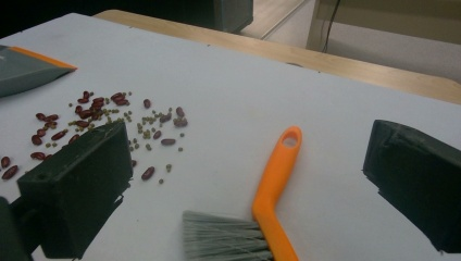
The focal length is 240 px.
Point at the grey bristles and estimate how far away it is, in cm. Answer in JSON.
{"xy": [223, 239], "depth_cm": 18.9}
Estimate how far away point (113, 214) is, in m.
0.210
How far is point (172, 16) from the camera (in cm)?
144.8
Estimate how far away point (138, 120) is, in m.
0.297
